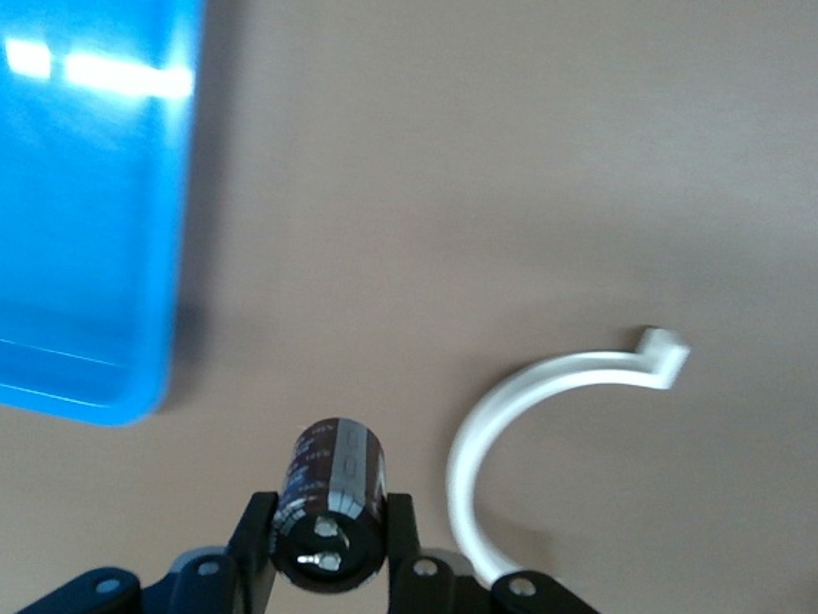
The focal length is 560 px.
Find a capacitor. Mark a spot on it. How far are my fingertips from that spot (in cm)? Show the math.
Where the fingertips would meet: at (330, 545), depth ≈ 16.4 cm
Capacitor: at (329, 515), depth ≈ 13.1 cm
Ahead = object depth - fingertip depth = 13.1 - 16.4 = -3.3 cm
Right of the fingertips ≈ 0.2 cm
Down from the fingertips ≈ -2.0 cm
Distance = √(ahead² + right² + down²) = √((-3.3)² + 0.2² + (-2.0)²) = 3.9 cm
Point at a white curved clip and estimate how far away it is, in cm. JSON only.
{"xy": [651, 368], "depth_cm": 28.4}
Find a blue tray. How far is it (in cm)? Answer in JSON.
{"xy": [47, 93], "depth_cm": 28.4}
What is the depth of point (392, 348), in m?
0.312
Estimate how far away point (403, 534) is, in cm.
13.6
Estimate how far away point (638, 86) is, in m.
0.262
